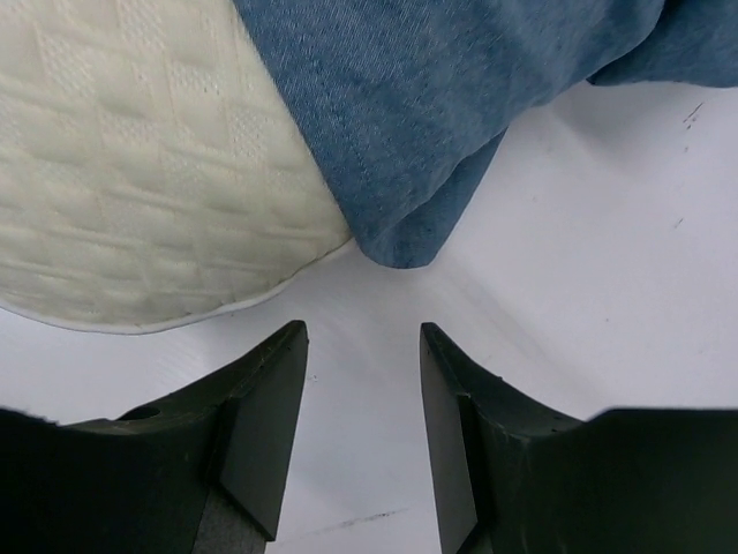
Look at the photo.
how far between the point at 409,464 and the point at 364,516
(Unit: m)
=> roughly 0.036 metres
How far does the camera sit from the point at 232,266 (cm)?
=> roughly 11.2 centimetres
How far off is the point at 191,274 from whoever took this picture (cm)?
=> roughly 11.0 centimetres
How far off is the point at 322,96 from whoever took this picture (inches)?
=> roughly 3.7 inches
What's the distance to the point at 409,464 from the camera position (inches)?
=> roughly 9.1 inches
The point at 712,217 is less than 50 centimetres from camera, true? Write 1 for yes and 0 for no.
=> 1
